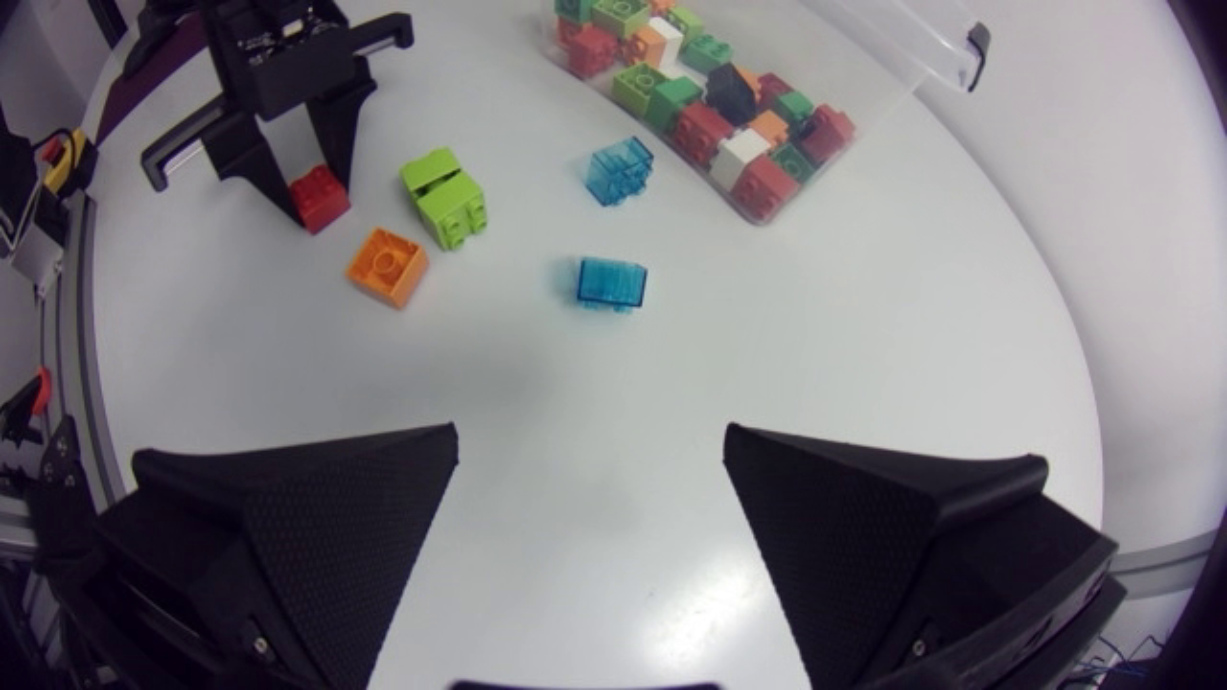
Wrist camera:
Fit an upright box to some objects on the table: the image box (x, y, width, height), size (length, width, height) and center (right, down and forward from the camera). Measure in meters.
- lime green toy block: [418, 172, 69, 79]; [0.033, 0.025, 0.031]; [-0.085, -0.068, 0.217] m
- blue translucent toy block: [587, 136, 67, 71]; [0.032, 0.024, 0.031]; [0.003, -0.097, 0.242] m

